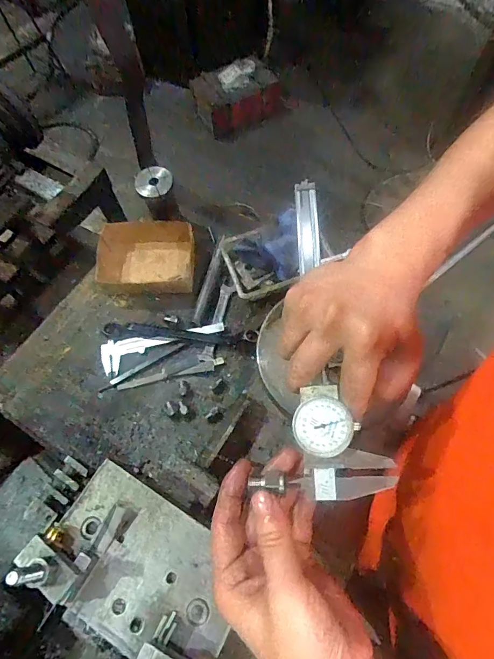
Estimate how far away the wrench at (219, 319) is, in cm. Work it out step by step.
Opposite edges: (229, 285), (205, 360)
True size parallel to the image plane ≈ 13.3 cm
Apparent size = √((229 - 205)² + (360 - 285)²) = 79 px
Focal length ≈ 400 px
Distance from the camera = focal length · true size / apparent size = 400 · 13.3 / 79 = 67.3 cm
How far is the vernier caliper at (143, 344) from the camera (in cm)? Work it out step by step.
Opposite edges: (104, 371), (223, 322)
True size parallel to the image plane ≈ 21.1 cm
Apparent size = √((223 - 104)² + (371 - 322)²) = 129 px
Distance from the camera = focal length · true size / apparent size = 400 · 21.1 / 129 = 65.4 cm
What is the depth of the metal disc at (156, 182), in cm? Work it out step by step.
Opposite edges: (134, 182), (173, 182)
True size parallel to the image plane ≈ 6.6 cm
Apparent size = 173 - 134 = 39 px
Distance from the camera = focal length · true size / apparent size = 400 · 6.6 / 39 = 67.7 cm
